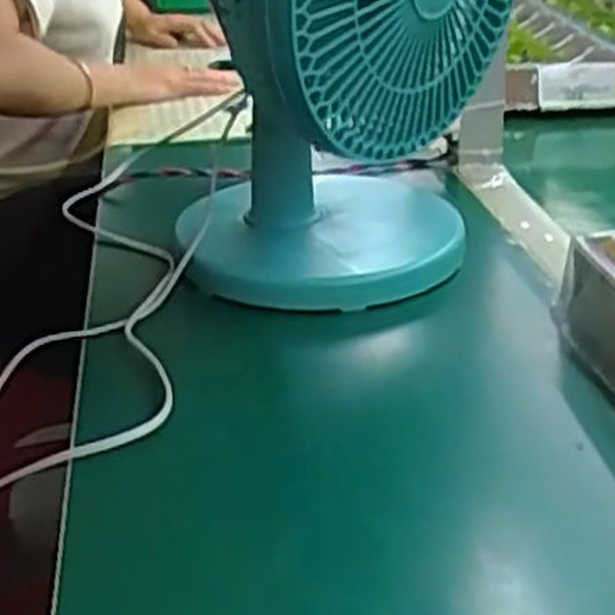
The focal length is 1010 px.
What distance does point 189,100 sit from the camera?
1160 mm

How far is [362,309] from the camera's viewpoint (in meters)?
0.64

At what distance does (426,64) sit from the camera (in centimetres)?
59.6

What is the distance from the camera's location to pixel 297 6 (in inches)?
19.71

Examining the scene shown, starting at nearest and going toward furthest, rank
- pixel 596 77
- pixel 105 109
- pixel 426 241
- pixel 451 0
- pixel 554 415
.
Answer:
pixel 554 415 < pixel 451 0 < pixel 426 241 < pixel 596 77 < pixel 105 109

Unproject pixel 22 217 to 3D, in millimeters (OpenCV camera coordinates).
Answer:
(-300, -95, 1077)

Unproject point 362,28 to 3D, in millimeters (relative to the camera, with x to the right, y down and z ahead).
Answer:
(30, -152, 541)

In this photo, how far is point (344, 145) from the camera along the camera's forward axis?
1.907 feet

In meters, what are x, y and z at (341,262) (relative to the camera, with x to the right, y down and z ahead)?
(0.022, -0.029, 0.649)

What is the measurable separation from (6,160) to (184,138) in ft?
0.94

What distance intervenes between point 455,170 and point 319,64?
0.35m

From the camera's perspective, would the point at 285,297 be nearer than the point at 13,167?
Yes

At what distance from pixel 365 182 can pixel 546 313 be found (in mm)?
215

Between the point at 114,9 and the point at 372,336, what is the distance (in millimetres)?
884

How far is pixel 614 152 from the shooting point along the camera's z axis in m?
1.05

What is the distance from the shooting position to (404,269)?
25.31 inches

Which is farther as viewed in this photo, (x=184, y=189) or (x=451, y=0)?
(x=184, y=189)

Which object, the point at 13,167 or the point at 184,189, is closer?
the point at 184,189

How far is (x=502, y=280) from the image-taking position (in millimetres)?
682

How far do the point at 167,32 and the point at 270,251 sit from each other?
84.6cm

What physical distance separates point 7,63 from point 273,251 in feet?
1.37

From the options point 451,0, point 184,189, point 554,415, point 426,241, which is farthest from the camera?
point 184,189

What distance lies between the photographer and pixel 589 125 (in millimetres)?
1036
